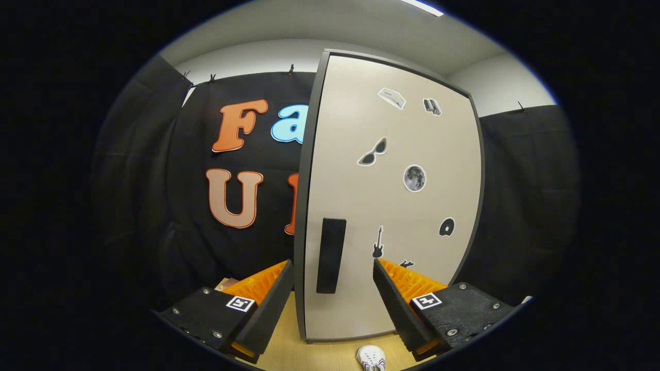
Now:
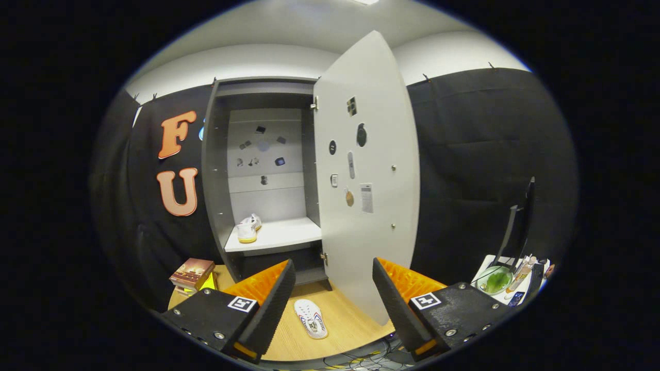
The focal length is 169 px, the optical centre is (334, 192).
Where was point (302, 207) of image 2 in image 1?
hidden
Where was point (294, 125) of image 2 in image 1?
hidden
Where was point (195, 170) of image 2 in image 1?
[260, 176]
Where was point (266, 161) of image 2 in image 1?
hidden
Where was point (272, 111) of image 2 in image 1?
hidden
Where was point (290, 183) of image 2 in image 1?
hidden
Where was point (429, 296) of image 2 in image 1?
on the gripper
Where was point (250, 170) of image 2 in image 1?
hidden
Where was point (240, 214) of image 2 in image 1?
hidden
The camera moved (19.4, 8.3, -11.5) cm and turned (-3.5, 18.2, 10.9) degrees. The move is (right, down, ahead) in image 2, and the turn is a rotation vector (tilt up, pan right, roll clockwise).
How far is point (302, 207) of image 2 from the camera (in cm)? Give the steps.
In image 1: hidden, so can't triangulate
Depth ≈ 78.3 cm
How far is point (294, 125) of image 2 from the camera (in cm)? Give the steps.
In image 1: hidden, so can't triangulate
Depth ≈ 72.8 cm
